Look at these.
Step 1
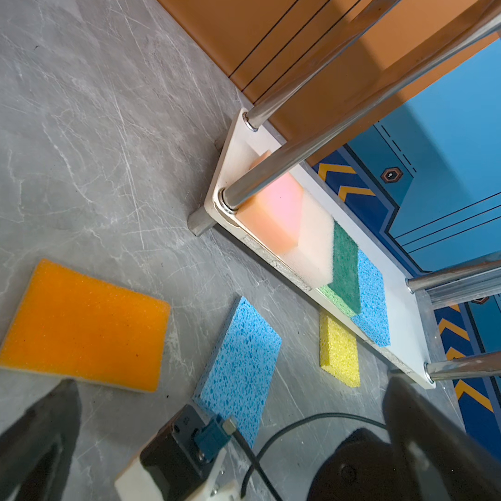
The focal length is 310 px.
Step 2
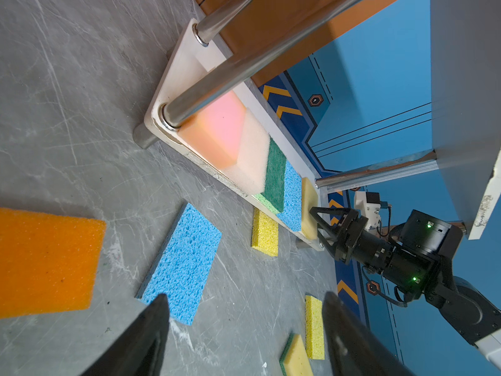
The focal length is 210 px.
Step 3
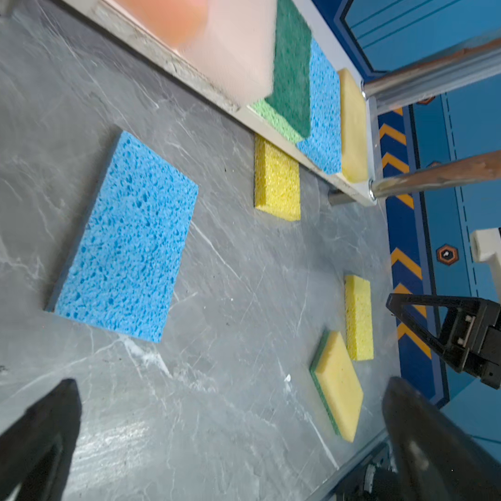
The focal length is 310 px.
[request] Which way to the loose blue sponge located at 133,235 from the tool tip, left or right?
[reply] Left
